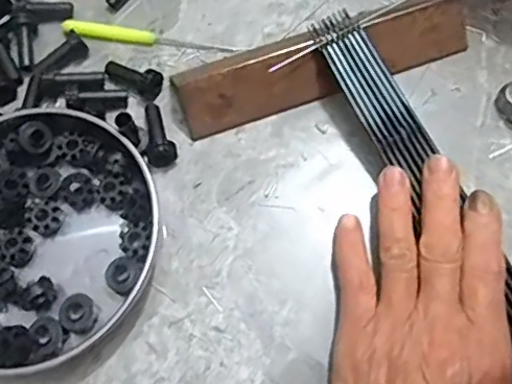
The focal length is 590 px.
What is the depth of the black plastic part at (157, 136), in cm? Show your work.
Edge pixels: (146, 103), (168, 167)
Actual size ≈ 4.0 cm
Apparent size = √((168 - 146)² + (167 - 103)²) = 68 px
Distance = focal length · actual size / apparent size = 590 · 4.0 / 68 = 34.7 cm
